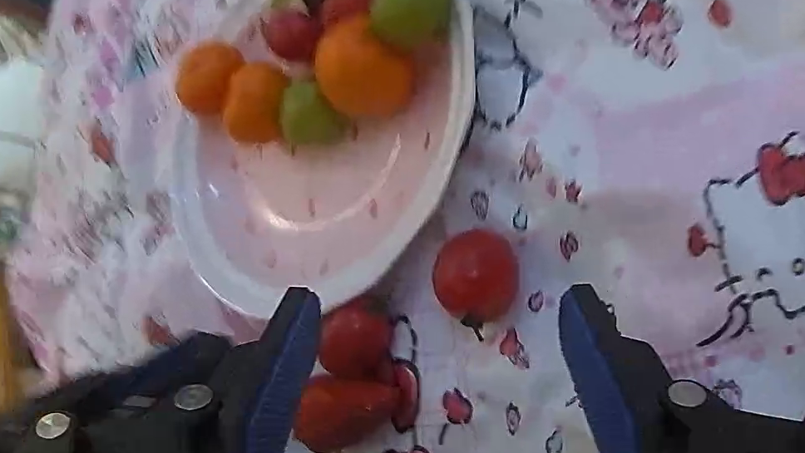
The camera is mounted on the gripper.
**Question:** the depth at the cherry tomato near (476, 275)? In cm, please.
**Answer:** The depth is 16.3 cm.

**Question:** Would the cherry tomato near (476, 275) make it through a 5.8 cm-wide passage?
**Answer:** yes

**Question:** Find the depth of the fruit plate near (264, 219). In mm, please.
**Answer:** Approximately 261 mm.

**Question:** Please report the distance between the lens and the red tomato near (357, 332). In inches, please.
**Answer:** About 7.4 in from the camera.

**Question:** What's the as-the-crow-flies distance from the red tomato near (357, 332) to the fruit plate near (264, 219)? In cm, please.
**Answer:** Looks like 10.2 cm.

